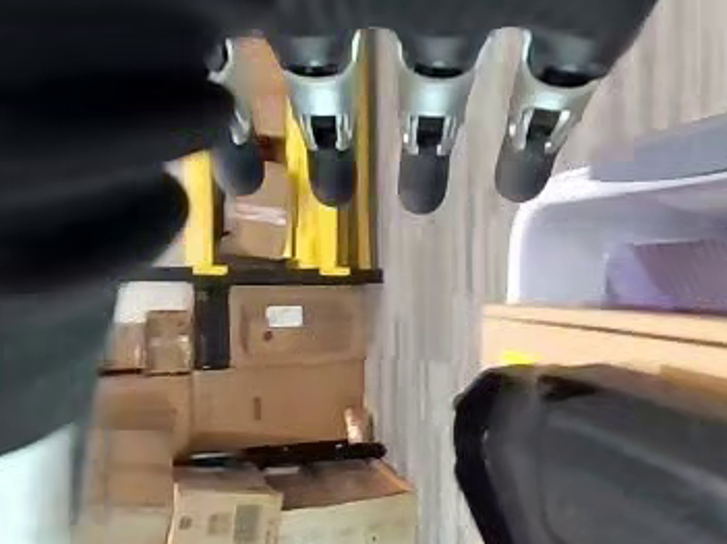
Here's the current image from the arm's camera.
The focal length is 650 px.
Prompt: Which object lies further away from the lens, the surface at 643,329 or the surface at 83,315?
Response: the surface at 643,329

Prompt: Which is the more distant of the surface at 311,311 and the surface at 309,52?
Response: the surface at 311,311

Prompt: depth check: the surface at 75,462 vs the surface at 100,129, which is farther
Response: the surface at 75,462

